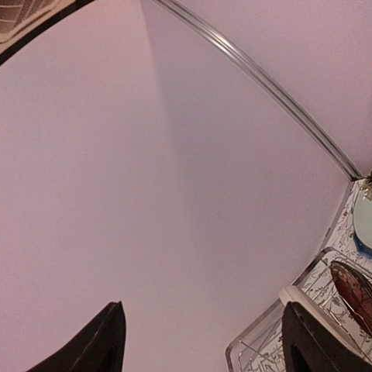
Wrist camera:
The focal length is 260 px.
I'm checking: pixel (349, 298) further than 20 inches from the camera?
Nope

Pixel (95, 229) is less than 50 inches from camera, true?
Yep

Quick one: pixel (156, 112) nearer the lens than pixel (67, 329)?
Nope

